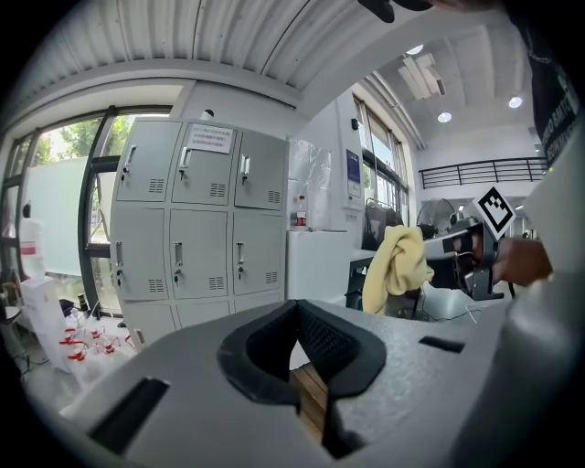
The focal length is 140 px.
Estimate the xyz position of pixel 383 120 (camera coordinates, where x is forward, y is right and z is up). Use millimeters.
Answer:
(3245, 2908, 3647)

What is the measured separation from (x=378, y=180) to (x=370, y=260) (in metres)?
2.474

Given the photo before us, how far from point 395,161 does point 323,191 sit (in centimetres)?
458.3

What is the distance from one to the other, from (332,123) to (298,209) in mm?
1663

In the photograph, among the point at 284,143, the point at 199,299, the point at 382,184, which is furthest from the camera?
the point at 382,184

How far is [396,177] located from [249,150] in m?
4.389

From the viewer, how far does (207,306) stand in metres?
0.587

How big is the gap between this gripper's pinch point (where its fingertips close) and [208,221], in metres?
0.638

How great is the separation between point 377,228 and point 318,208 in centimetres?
138.4

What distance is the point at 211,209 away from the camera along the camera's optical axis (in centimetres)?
59.6

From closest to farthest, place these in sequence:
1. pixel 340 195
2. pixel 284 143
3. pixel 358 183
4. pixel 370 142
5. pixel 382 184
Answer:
pixel 284 143 → pixel 340 195 → pixel 358 183 → pixel 370 142 → pixel 382 184

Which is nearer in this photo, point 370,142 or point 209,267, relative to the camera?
point 209,267

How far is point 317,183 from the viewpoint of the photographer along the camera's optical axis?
1013 mm

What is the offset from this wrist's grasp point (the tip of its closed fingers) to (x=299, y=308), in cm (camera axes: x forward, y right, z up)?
(-0.9, -0.3, -0.6)

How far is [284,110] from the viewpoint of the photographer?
125.1 centimetres

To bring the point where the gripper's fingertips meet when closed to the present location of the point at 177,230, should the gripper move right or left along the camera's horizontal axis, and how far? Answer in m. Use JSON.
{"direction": "left", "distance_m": 0.529}

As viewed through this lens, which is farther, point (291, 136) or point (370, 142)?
point (370, 142)

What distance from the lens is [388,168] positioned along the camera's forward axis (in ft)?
9.951

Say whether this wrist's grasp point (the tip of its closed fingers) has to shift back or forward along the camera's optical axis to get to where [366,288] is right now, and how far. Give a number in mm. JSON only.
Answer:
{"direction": "forward", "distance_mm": 73}

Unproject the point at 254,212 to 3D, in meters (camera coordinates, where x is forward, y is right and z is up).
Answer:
(0.703, -0.202, 0.107)

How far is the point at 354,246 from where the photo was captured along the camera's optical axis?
187.3 cm

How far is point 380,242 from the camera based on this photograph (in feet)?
6.108

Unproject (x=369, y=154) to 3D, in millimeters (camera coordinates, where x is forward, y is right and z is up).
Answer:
(2560, 1671, 1730)

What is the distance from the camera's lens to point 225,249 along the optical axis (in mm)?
635

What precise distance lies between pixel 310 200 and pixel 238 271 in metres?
0.673

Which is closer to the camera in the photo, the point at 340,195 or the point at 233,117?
the point at 233,117

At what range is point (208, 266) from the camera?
0.595m
